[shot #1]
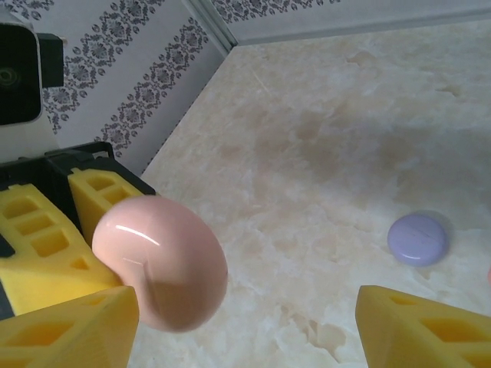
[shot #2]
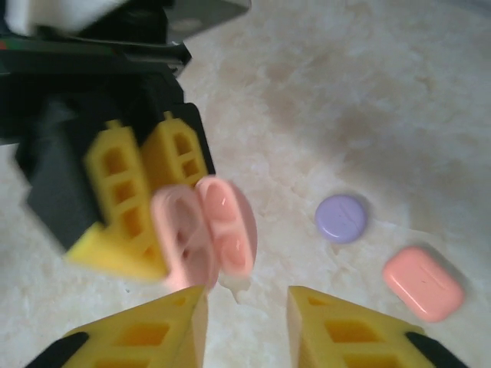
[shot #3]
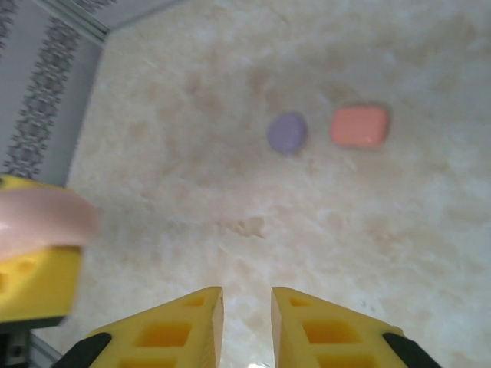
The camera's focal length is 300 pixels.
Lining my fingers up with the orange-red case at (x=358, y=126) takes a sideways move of 12.2 cm to the right.
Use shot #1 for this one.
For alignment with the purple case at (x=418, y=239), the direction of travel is right.
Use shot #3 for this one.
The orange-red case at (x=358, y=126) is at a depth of 32.3 cm.
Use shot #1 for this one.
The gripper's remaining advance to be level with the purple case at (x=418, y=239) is 15.4 cm.
